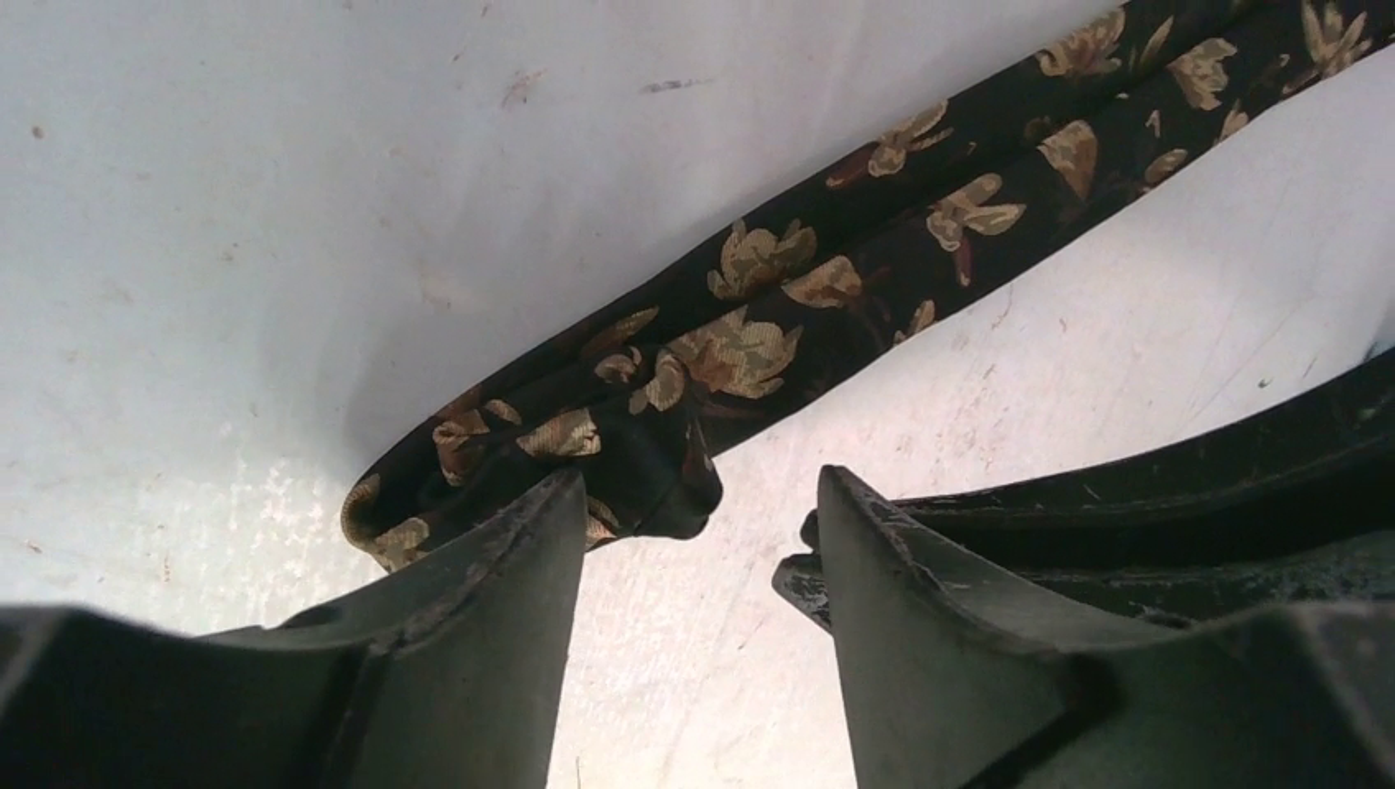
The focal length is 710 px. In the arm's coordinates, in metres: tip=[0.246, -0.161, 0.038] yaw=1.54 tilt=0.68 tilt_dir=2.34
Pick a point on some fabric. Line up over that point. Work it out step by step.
Fabric: pixel (946, 206)
Where the gripper would land: (690, 480)
Error right in the image ≈ 0.087 m
Error up in the image ≈ 0.048 m
Image right, in the arm's axes = (cos(yaw), sin(yaw)) = (cos(1.54), sin(1.54)) = (0.031, 1.000)
Image up, in the arm's axes = (-sin(yaw), cos(yaw)) = (-1.000, 0.031)
Move = error right × image right + error up × image up = 0.087 × (0.031, 1.000) + 0.048 × (-1.000, 0.031) = (-0.045, 0.088) m
Target = tip + move = (0.246, -0.161) + (-0.045, 0.088) = (0.201, -0.073) m
Length of the move = √((-0.045)² + 0.088²) = 0.099 m
Lined up before the move (within 0.02 m)? 0.099 ≥ 0.02, so no
